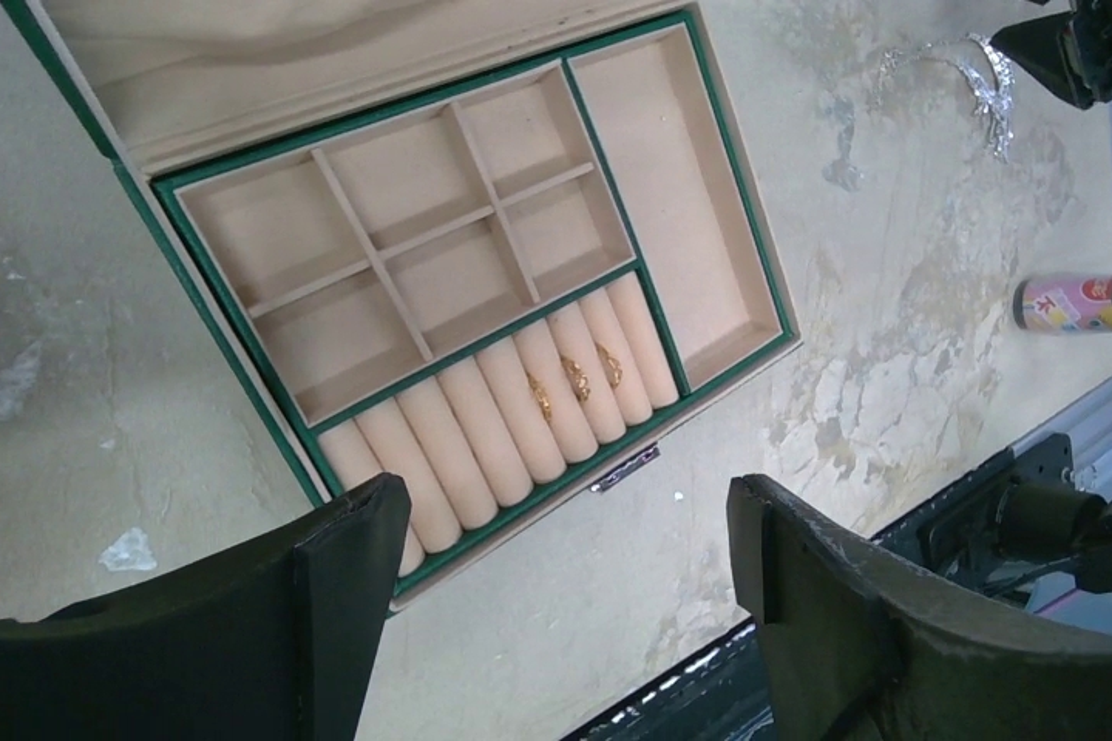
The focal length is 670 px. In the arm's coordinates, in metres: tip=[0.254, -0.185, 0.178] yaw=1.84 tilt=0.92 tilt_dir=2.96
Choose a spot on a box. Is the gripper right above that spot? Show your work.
Box: at (439, 184)
Going straight down, the gripper lands at: (437, 434)
Gap right in the picture ≈ 0.003 m
Gap up in the picture ≈ 0.094 m
Picture right, in the arm's axes = (cos(yaw), sin(yaw)) = (cos(1.84), sin(1.84)) = (-0.266, 0.964)
Picture up, in the arm's axes = (-sin(yaw), cos(yaw)) = (-0.964, -0.266)
Move = gap right × picture right + gap up × picture up = 0.003 × (-0.266, 0.964) + 0.094 × (-0.964, -0.266) = (-0.091, -0.022) m
Goal = tip + move = (0.254, -0.185) + (-0.091, -0.022) = (0.163, -0.207) m
Distance to move = √((-0.091)² + (-0.022)²) = 0.094 m
Lined up (within 0.02 m)? 0.094 ≥ 0.02, so no
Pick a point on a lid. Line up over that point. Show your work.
Lid: at (216, 73)
Going straight down, the gripper lands at: (437, 434)
Gap right in the picture ≈ -0.069 m
Gap up in the picture ≈ 0.110 m
Picture right, in the arm's axes = (cos(yaw), sin(yaw)) = (cos(1.84), sin(1.84)) = (-0.266, 0.964)
Picture up, in the arm's axes = (-sin(yaw), cos(yaw)) = (-0.964, -0.266)
Move = gap right × picture right + gap up × picture up = -0.069 × (-0.266, 0.964) + 0.110 × (-0.964, -0.266) = (-0.088, -0.096) m
Goal = tip + move = (0.254, -0.185) + (-0.088, -0.096) = (0.166, -0.281) m
Distance to move = √((-0.088)² + (-0.096)²) = 0.130 m
Lined up before moving (within 0.02 m)? 0.130 ≥ 0.02, so no
